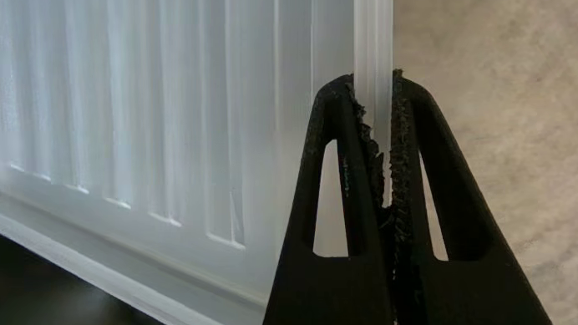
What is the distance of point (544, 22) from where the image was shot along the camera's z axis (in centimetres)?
60.7

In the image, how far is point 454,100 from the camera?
65.2 centimetres

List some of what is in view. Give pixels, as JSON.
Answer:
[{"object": "ribbed lid", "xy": [134, 27]}]

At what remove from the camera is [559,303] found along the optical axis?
2.280 ft

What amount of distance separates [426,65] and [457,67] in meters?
0.037

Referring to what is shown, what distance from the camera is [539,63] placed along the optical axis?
620mm

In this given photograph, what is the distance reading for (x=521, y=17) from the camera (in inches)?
24.01

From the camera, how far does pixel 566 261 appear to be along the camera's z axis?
2.231 feet

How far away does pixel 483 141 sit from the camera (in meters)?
0.659

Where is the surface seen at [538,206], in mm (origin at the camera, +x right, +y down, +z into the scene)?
(314, 55, 668)

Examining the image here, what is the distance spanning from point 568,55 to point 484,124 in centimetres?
12.6

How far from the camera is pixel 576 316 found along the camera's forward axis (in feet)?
2.286

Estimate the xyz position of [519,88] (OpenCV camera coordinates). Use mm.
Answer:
(280, -89, 633)
